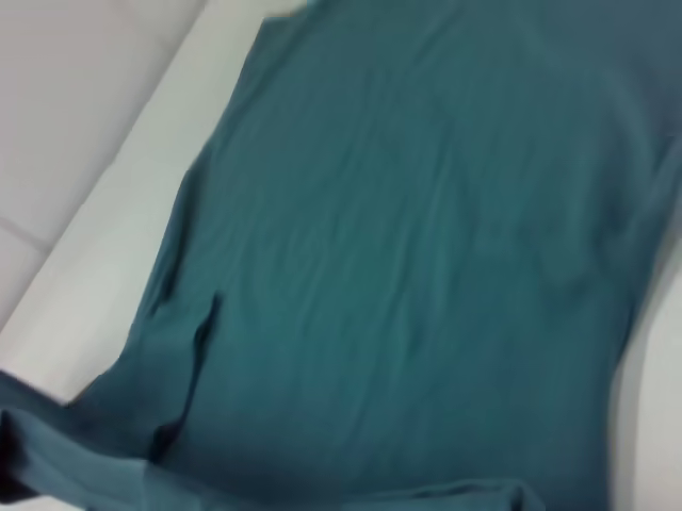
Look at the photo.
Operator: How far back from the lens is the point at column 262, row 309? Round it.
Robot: 47 cm
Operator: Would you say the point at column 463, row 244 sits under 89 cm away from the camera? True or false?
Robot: True
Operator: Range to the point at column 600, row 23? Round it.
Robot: 39 cm
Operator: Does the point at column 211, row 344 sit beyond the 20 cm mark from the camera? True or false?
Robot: True
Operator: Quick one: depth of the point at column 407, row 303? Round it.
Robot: 37 cm
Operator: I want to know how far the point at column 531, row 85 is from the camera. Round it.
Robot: 40 cm
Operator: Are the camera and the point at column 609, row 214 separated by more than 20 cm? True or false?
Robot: True
